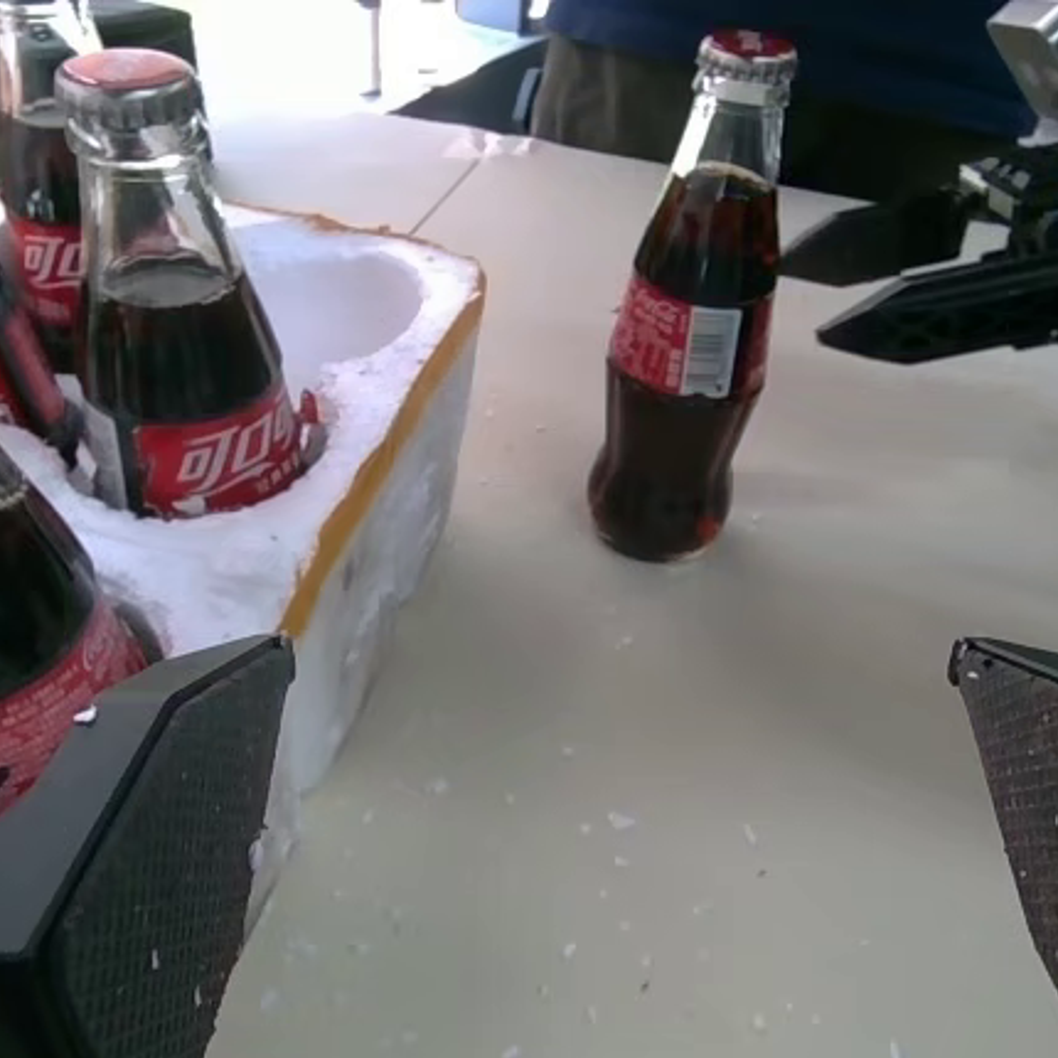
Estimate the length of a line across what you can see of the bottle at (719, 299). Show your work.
Actual span ≈ 4.6 cm
Opposite edges: (629, 285), (770, 307)
Span in the image = √((770 - 629)² + (307 - 285)²) = 143 px
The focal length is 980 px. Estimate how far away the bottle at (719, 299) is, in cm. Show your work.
Distance = focal length × actual span / span in the image = 980 × 4.6 / 143 = 31.5 cm
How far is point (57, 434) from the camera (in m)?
0.264
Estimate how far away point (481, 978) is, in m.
0.249
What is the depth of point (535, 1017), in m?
0.243
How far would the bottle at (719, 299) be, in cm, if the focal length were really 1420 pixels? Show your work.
Distance = focal length × actual span / span in the image = 1420 × 4.6 / 143 = 45.7 cm
